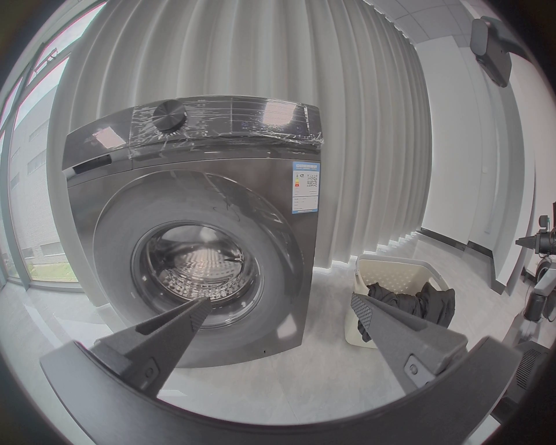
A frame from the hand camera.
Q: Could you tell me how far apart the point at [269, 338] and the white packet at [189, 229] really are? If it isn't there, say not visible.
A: not visible
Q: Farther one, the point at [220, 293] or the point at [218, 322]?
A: That's the point at [220, 293].
